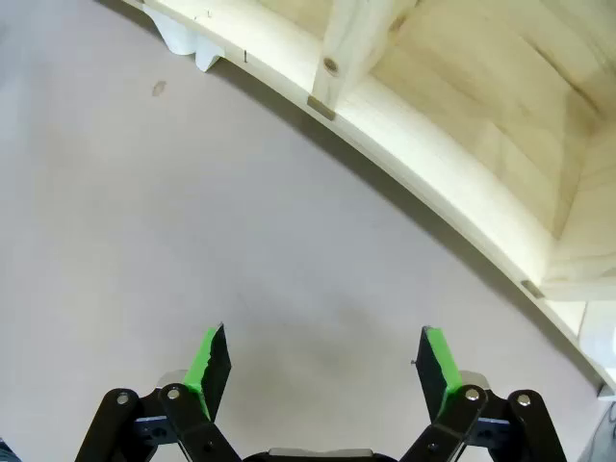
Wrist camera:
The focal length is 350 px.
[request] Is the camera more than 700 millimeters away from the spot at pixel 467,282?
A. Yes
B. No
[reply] B
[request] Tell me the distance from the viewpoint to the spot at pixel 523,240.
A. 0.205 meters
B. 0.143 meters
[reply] A
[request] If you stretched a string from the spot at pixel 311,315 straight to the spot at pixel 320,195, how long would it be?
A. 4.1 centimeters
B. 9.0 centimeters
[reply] B
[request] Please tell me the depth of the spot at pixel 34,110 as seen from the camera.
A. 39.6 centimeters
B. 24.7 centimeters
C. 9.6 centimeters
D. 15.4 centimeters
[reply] B
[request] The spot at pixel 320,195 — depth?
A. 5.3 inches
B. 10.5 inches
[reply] B
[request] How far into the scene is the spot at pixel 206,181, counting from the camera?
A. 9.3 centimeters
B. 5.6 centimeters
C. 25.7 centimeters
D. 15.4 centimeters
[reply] C
